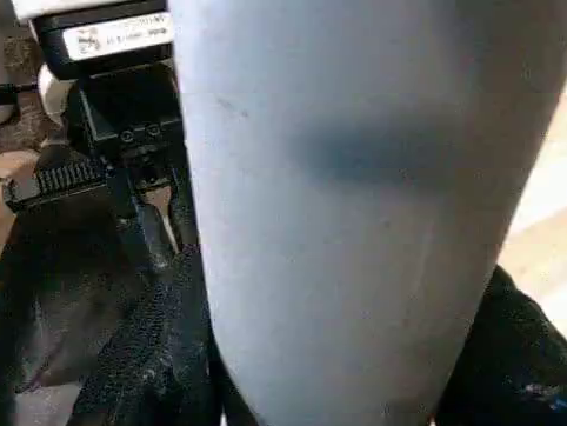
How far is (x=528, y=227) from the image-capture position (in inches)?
8.44

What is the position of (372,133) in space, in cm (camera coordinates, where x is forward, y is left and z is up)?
(4.5, -0.9, 0.8)

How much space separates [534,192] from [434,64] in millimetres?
222

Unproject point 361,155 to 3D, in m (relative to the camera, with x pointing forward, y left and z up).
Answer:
(0.046, -0.008, 0.006)

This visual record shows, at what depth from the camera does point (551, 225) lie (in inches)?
8.49

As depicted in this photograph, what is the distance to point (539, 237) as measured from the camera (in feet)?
0.689

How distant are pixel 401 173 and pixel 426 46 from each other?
0.013 m

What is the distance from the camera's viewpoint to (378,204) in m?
0.049

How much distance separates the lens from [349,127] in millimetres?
45

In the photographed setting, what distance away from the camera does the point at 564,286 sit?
189 mm

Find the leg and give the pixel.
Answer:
[345, 158]

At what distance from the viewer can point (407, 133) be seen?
45 millimetres

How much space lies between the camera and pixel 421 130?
4.5 cm
